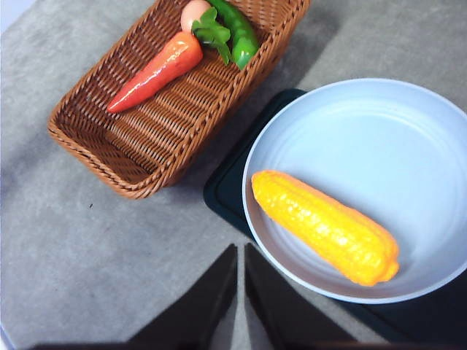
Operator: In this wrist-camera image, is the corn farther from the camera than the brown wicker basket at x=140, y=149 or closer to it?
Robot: Closer
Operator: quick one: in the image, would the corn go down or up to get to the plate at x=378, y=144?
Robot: Up
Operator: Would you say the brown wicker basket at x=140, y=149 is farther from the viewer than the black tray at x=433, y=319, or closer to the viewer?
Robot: Farther
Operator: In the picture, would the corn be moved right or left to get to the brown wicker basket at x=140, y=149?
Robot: Left
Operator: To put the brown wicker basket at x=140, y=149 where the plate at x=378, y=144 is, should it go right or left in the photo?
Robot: Right
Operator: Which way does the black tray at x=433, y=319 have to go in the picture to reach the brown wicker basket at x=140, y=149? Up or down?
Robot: Up
